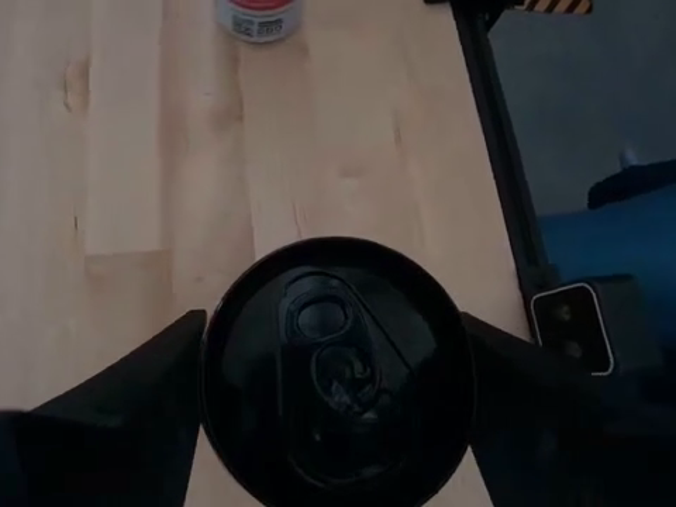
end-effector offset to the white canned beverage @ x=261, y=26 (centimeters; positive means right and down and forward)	-2.9, -9.3, 20.9
